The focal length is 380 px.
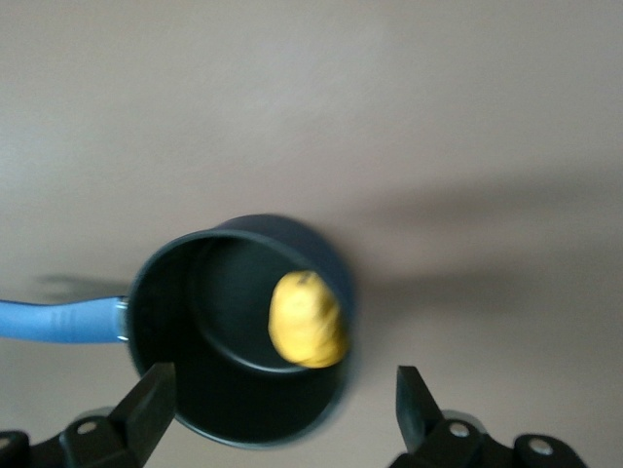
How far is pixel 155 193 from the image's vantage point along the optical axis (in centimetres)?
34.2

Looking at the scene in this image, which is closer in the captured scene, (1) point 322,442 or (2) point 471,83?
(2) point 471,83

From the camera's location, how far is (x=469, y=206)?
0.29m

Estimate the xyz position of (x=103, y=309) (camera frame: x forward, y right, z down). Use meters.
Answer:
(0.293, -0.165, 0.058)

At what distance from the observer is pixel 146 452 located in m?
0.12

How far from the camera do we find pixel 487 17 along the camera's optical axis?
0.844ft

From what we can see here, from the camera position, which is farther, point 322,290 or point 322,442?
point 322,442

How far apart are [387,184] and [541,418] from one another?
24.0cm

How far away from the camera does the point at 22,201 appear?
14.75 inches

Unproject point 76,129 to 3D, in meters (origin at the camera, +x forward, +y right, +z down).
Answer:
(0.343, -0.218, -0.098)

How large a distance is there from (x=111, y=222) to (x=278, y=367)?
0.21 metres

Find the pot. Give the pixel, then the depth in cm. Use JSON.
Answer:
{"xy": [210, 332], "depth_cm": 35.0}

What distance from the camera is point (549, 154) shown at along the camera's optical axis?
0.885 feet

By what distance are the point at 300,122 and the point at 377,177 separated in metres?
0.08

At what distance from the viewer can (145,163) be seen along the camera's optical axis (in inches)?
13.27

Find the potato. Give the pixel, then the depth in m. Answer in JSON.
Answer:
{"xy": [307, 320], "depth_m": 0.276}

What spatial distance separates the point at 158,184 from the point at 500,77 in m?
0.29

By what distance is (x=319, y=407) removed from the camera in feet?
0.91

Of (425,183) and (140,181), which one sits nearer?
(425,183)
